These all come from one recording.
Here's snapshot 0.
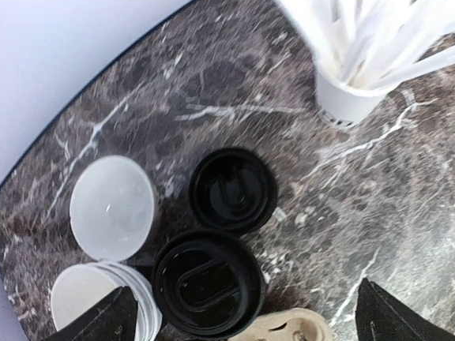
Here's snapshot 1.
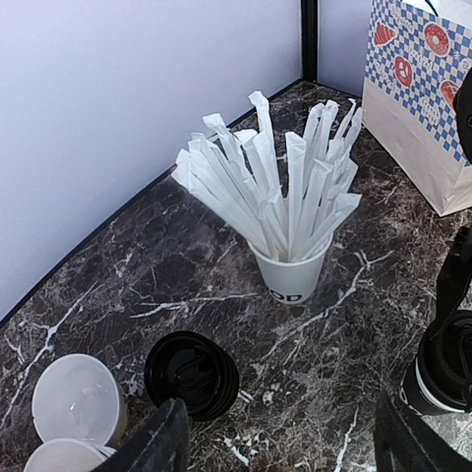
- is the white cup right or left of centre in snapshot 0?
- left
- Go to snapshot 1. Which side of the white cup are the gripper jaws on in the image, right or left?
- right
